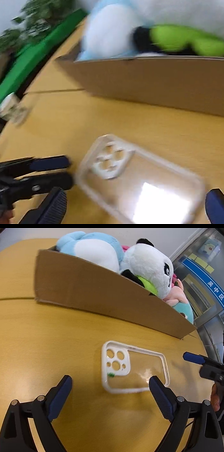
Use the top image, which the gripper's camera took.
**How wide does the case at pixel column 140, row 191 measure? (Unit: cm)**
Maybe 9 cm.

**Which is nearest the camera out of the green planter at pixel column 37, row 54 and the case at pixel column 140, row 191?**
Going with the case.

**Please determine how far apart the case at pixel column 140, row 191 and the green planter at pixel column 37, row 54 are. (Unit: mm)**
approx 1109 mm

